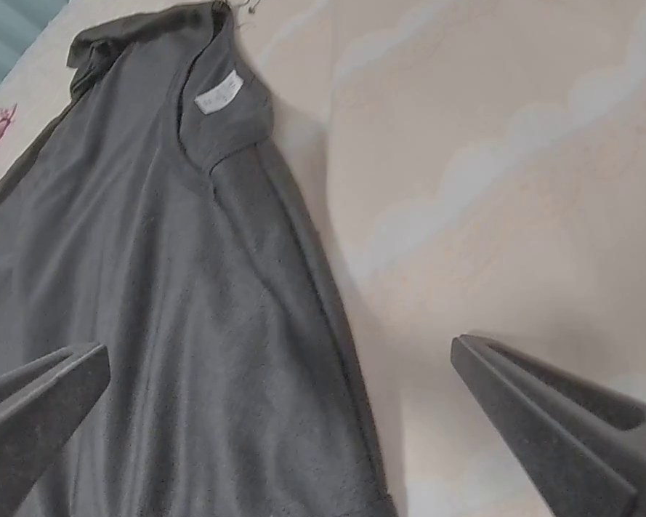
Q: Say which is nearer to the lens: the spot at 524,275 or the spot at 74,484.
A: The spot at 524,275
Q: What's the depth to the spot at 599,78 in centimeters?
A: About 10.3 centimetres
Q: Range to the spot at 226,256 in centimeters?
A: About 16.1 centimetres
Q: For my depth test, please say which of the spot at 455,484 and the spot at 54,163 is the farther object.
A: The spot at 54,163
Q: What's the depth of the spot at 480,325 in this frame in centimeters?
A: About 10.9 centimetres
